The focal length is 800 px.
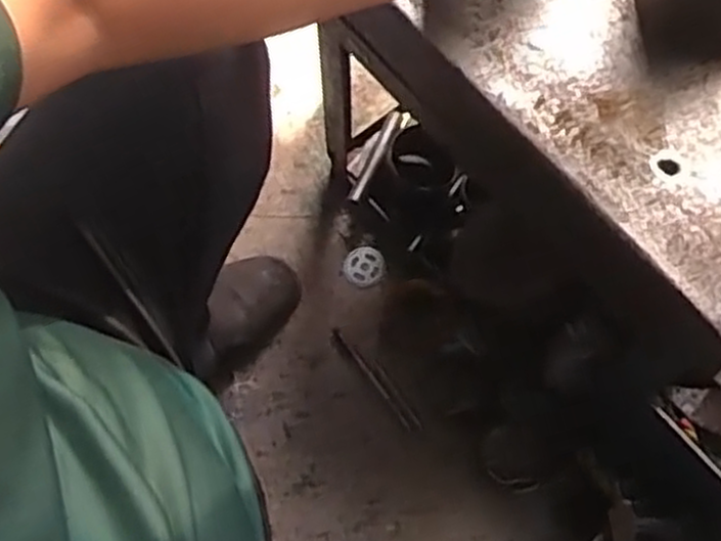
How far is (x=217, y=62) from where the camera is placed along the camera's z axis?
602 millimetres

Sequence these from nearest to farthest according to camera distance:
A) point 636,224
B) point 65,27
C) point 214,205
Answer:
1. point 65,27
2. point 636,224
3. point 214,205

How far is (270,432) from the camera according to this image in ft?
3.14

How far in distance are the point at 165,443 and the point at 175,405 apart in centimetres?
5.8

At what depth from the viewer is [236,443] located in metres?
0.57

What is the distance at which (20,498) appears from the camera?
32.3 cm

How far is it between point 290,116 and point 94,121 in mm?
516

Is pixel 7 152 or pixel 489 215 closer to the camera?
pixel 7 152

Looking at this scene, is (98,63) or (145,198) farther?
(145,198)

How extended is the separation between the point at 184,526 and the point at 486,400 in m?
0.53

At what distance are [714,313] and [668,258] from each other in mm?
48

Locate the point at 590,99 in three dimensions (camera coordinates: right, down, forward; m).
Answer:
(0.172, -0.128, 0.598)

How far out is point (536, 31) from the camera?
0.62 m

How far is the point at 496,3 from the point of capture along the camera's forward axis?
62.1 cm

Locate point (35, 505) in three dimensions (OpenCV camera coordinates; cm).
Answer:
(-13.3, 9.6, 32.8)

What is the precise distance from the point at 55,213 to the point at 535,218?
0.54m

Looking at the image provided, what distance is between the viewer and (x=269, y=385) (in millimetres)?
977

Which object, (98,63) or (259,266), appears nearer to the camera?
(98,63)

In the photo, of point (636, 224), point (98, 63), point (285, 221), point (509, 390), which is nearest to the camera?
point (98, 63)

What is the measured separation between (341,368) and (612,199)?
48.2 cm

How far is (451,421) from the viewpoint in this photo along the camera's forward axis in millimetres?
913

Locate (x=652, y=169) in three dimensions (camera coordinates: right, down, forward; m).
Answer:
(0.212, -0.073, 0.579)

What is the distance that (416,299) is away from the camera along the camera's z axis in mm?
976
